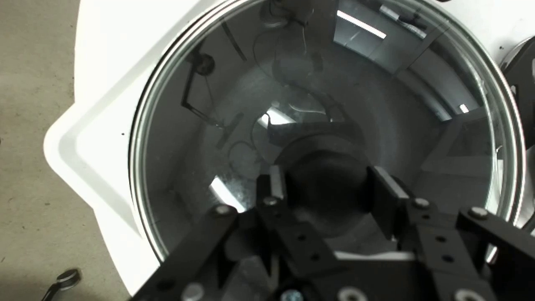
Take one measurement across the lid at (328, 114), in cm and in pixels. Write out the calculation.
Real size ≈ 24.4 cm
Edges: (131, 137), (510, 94)
Size in pixels = √((510 - 131)² + (137 - 94)²) = 381 px
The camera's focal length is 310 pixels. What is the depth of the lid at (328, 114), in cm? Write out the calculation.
Distance from the camera = focal length × real size / size in pixels = 310 × 24.4 / 381 = 19.9 cm
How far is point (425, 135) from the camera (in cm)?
20.8
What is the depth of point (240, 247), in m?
0.115
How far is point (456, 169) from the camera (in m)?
0.201
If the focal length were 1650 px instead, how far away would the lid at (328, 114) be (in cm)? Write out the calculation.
Distance from the camera = focal length × real size / size in pixels = 1650 × 24.4 / 381 = 105.7 cm
